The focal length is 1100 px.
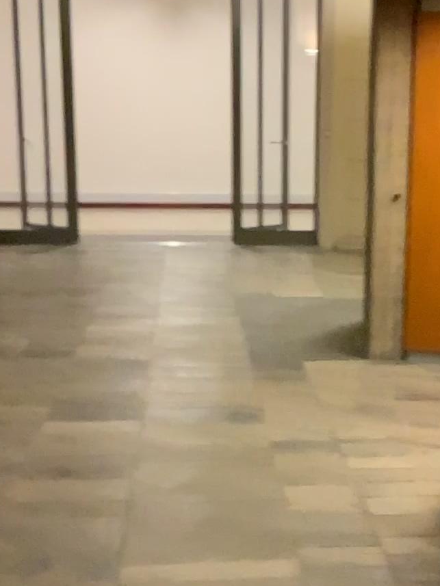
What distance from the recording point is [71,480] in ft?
14.5

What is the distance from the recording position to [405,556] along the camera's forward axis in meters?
3.68

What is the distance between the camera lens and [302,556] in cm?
370

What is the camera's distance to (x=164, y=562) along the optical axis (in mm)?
3664
